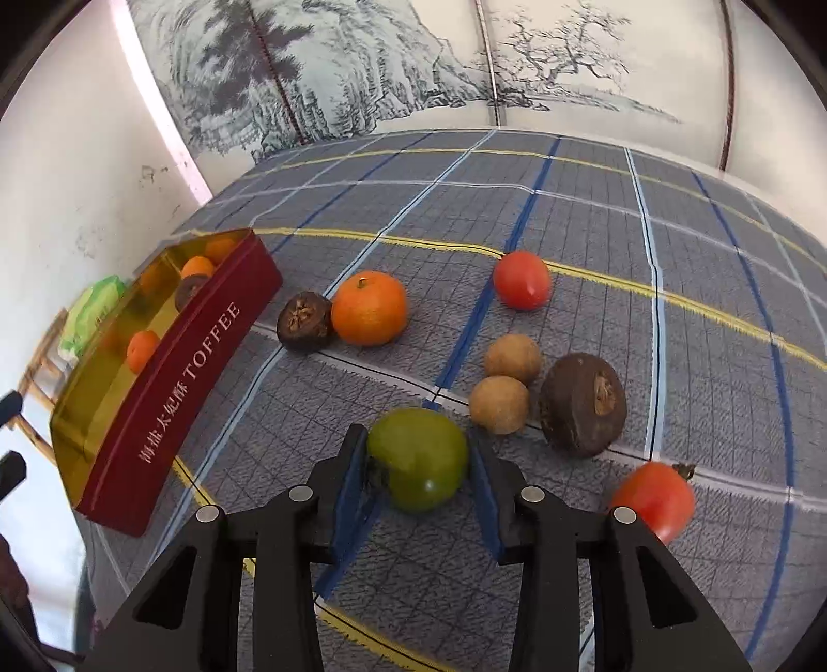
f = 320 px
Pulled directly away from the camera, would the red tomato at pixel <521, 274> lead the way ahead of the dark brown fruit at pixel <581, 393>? yes
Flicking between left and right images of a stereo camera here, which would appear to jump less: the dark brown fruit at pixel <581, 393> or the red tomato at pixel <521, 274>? the red tomato
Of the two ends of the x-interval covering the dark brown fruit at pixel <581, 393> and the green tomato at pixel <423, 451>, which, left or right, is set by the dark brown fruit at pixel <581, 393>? right
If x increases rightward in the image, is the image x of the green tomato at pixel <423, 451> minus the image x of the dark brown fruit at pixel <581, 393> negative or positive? negative
